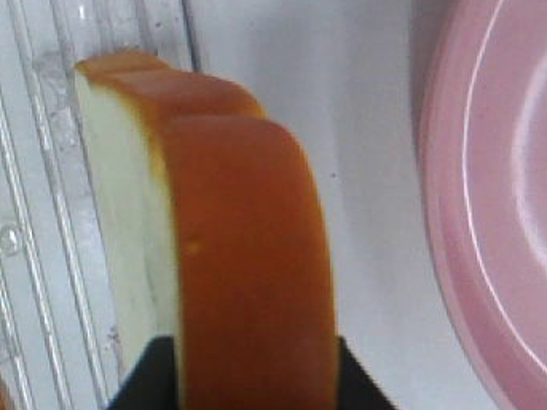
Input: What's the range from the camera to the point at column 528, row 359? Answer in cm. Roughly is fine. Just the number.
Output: 22
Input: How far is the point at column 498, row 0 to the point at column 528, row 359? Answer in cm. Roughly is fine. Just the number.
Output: 10
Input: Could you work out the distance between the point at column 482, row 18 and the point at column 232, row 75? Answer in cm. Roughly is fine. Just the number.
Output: 7
